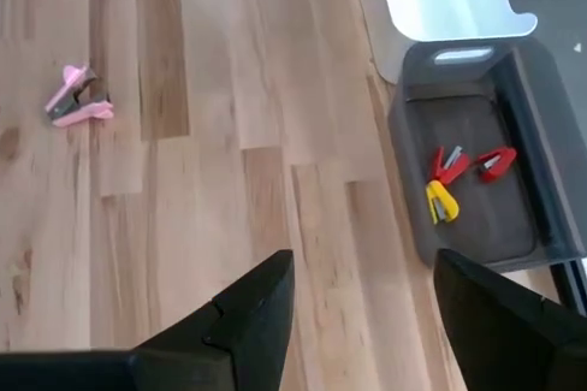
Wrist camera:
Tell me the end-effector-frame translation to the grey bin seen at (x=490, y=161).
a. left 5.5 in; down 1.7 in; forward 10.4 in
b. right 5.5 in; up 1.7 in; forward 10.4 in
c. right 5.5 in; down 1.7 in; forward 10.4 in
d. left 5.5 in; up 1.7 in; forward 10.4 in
c.
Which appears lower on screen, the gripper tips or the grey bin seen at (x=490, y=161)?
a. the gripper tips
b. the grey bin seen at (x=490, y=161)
a.
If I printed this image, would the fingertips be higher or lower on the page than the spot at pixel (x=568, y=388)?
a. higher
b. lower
a.
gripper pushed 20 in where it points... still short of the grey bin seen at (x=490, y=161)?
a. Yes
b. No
b.
